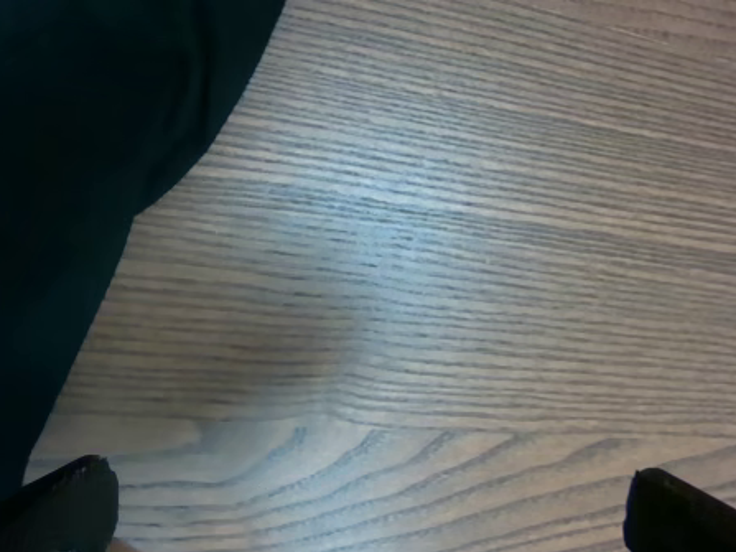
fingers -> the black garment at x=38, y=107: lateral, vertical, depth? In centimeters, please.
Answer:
10.1 centimetres left, then 5.3 centimetres up, then 9.8 centimetres forward
